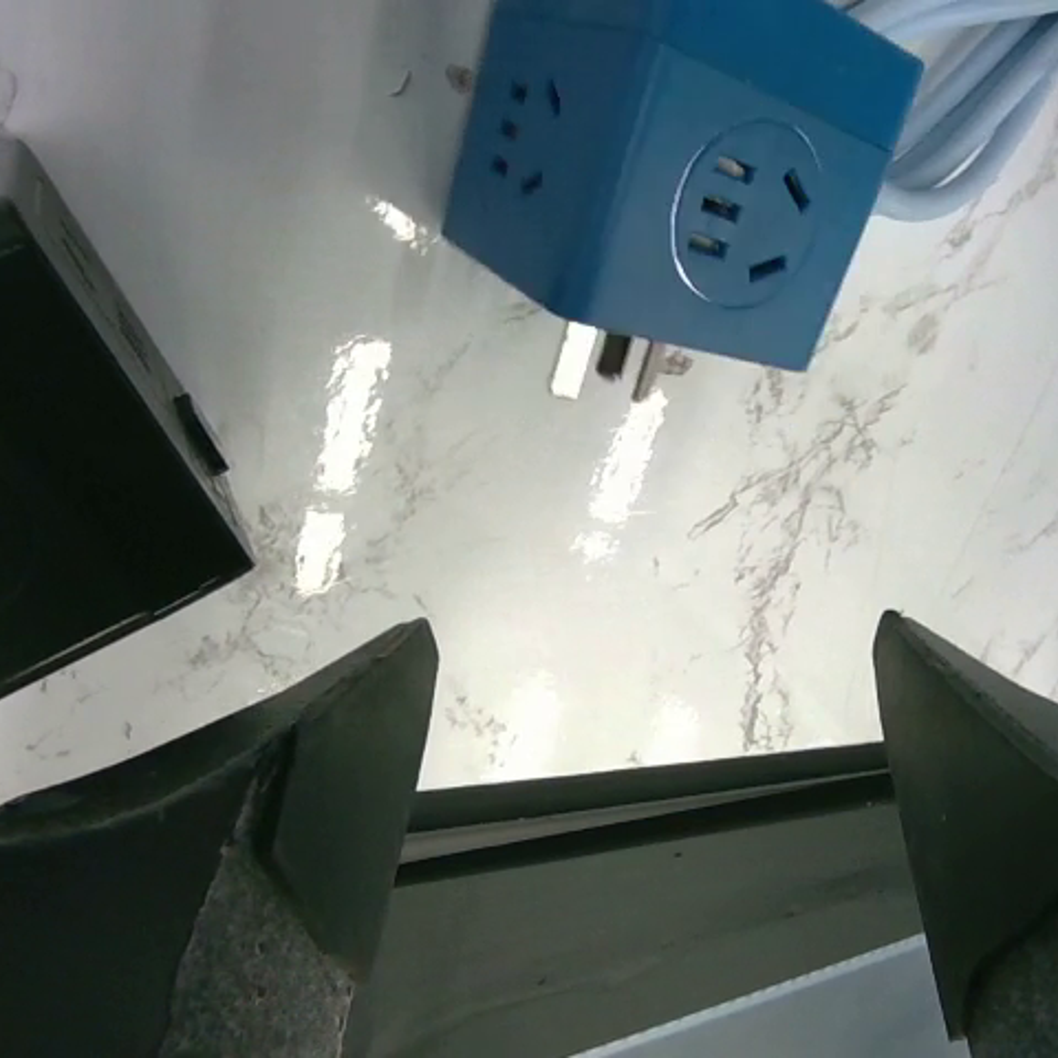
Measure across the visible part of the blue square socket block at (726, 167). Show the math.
Actual span ≈ 7.7 cm
Edges: (472, 109), (874, 202)
Span in pixels = √((874 - 472)² + (202 - 109)²) = 413 px
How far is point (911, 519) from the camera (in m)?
0.316
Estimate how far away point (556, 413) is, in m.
0.216
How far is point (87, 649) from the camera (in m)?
0.123
